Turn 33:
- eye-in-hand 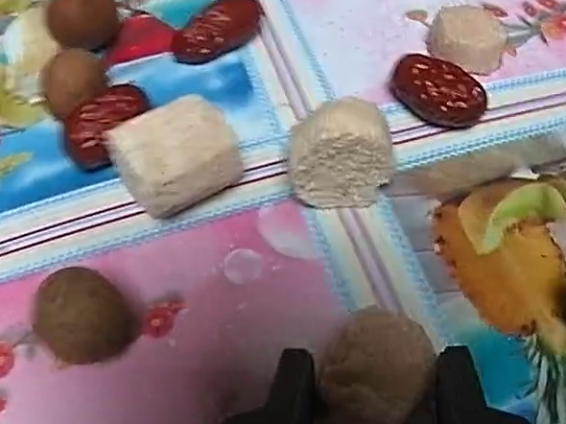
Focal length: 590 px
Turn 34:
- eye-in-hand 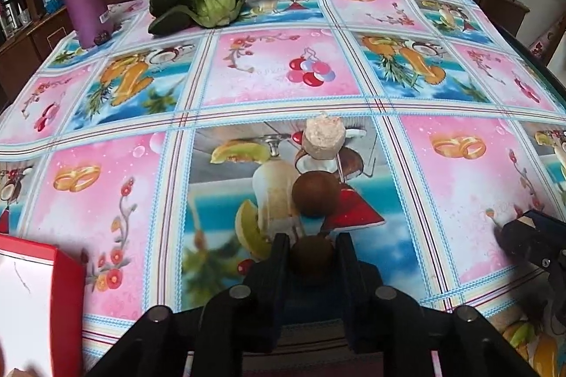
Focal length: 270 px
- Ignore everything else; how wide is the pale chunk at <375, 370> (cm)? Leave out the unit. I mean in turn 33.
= 2.1
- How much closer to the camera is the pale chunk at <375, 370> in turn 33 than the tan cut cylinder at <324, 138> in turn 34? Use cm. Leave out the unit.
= 4.0
